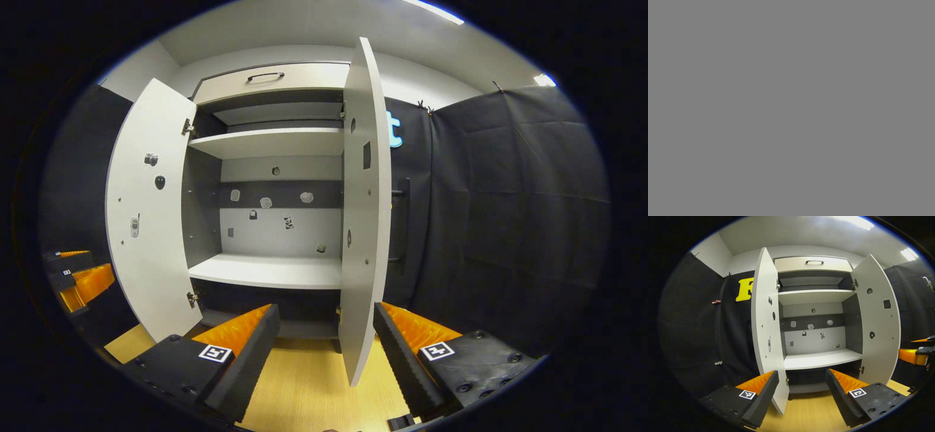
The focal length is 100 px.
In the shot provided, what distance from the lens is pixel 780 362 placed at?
15.63 inches

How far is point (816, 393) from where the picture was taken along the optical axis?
1.600 feet

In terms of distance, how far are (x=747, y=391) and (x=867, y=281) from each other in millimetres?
561

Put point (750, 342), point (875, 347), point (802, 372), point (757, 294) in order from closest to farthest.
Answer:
point (757, 294)
point (875, 347)
point (802, 372)
point (750, 342)

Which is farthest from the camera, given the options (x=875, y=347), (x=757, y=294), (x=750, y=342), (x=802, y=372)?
(x=750, y=342)

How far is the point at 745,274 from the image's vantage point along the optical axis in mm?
875

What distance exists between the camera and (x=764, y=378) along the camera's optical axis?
0.12 metres

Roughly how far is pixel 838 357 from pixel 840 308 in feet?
1.39

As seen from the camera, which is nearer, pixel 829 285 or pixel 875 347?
pixel 875 347

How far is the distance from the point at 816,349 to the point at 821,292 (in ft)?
1.54

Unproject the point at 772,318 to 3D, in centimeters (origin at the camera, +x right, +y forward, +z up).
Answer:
(-7.3, 35.5, 2.3)

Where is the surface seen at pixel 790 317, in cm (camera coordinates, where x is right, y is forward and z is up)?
(-0.6, 72.5, 5.7)

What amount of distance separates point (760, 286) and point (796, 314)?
48.5cm

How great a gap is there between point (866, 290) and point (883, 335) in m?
0.25

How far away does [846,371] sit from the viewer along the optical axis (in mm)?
579

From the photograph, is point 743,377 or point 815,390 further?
point 743,377

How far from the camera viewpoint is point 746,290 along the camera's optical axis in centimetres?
85.2

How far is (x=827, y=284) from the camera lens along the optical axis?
2.264 feet

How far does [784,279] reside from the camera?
1.908 feet

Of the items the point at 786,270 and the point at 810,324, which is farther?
the point at 810,324

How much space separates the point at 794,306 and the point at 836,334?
0.41m

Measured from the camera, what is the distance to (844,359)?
18.25 inches

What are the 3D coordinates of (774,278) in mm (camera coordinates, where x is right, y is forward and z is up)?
(-84, 409, 245)
